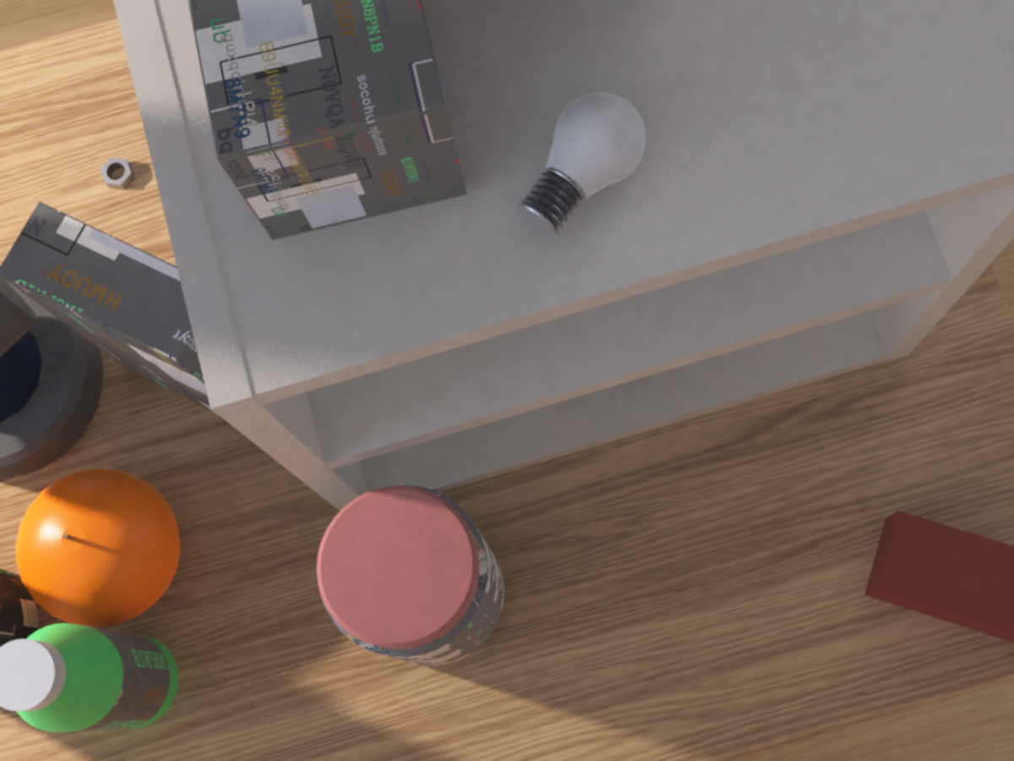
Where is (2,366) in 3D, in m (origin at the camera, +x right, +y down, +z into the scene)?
(-0.254, -0.007, 0.687)

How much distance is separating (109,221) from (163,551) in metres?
0.211

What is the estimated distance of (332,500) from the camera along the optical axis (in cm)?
67.7

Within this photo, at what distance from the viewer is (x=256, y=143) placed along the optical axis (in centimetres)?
40.8

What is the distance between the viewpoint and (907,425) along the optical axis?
733mm

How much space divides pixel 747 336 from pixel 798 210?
0.437 feet

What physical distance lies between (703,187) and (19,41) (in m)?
1.423

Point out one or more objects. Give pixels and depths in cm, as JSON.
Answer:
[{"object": "nut", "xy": [114, 166], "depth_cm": 79.1}, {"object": "bottle", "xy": [87, 679], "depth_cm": 60.9}]

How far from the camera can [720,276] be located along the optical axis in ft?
1.987

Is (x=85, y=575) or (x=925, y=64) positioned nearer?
(x=925, y=64)

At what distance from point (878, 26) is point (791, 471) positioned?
302mm

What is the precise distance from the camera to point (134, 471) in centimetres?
75.3

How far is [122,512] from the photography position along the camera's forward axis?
67.8cm

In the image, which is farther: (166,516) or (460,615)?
(166,516)

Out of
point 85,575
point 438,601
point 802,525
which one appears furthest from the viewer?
point 802,525

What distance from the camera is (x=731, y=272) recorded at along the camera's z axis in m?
0.606

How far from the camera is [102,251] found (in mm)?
590

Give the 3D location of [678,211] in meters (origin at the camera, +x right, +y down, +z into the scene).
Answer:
(0.060, -0.059, 0.474)
